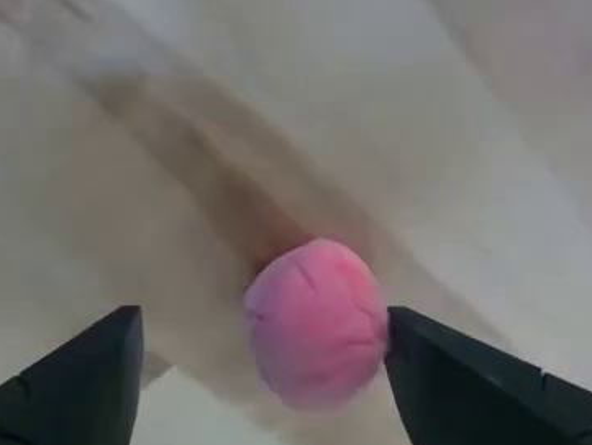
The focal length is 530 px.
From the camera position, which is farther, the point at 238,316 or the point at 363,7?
the point at 238,316

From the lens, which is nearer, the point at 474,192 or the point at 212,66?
the point at 212,66

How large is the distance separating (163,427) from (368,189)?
0.08 m

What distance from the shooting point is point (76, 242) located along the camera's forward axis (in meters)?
0.11

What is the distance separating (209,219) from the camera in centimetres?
11.0

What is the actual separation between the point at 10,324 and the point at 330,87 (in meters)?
0.09

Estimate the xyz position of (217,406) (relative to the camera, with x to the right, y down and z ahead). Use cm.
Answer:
(-2.0, 4.6, 12.9)

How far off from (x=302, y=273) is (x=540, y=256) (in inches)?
2.30

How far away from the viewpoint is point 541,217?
0.12m

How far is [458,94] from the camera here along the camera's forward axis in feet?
0.36

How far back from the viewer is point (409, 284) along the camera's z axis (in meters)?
0.12

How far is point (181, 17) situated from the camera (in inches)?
3.71

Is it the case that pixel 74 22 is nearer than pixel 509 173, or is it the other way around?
pixel 74 22

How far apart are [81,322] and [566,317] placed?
115mm

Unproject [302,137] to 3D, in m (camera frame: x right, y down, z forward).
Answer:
(0.001, -0.017, 0.107)

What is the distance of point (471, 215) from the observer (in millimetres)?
121

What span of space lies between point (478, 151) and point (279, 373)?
61 millimetres

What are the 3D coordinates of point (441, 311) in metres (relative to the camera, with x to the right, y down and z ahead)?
(0.034, 0.021, 0.129)

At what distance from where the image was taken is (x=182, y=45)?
0.315ft

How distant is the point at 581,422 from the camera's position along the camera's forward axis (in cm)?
6.6

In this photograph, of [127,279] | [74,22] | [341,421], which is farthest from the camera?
[341,421]

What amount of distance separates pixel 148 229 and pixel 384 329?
0.05 meters

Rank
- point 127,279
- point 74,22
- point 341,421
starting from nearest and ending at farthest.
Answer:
point 74,22 < point 127,279 < point 341,421
